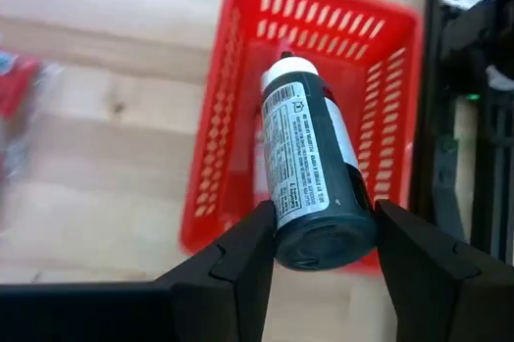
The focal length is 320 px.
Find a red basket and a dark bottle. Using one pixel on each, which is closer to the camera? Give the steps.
Red basket: at (234, 136), depth ≈ 21.3 cm
Dark bottle: at (305, 158), depth ≈ 11.1 cm
Depths: 11.1 < 21.3
Closer to the camera: dark bottle
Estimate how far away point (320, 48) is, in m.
0.22
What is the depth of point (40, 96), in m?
0.20
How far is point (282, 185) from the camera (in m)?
0.11
